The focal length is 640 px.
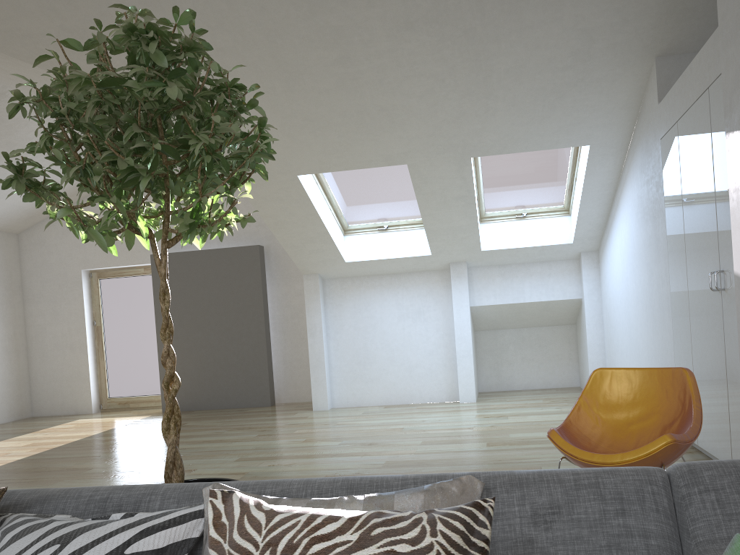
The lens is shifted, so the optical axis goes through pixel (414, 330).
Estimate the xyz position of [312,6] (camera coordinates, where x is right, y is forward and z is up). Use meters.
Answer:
(-0.67, 4.23, 2.14)

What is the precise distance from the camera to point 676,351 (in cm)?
469

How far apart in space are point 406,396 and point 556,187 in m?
3.10

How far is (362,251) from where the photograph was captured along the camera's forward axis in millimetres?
7725

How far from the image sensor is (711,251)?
378 centimetres

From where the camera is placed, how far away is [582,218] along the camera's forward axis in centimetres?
688

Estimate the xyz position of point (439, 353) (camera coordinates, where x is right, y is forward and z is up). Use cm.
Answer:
(31, 803, -29)

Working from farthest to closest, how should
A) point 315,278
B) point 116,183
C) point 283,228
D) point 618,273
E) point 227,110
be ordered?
point 315,278 → point 283,228 → point 618,273 → point 227,110 → point 116,183

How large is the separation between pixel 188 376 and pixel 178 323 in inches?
29.8

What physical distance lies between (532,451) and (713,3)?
3325 millimetres

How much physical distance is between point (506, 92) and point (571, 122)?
2.31 feet

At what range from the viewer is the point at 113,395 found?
384 inches

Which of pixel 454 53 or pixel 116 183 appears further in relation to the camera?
pixel 454 53

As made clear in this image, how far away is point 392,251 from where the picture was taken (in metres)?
7.67

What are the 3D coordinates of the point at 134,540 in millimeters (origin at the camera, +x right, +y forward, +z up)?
(-583, 1336, -438)

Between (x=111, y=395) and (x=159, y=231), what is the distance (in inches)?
339

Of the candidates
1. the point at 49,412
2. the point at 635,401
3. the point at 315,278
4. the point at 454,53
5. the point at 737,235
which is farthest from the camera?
the point at 49,412

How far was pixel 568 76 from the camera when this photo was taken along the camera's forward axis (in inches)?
192

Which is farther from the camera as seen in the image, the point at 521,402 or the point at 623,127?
the point at 521,402

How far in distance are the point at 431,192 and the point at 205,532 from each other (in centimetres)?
532

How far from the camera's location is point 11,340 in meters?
9.40

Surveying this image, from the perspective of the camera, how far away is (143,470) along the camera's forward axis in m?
5.13

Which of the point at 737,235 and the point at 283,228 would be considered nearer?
the point at 737,235
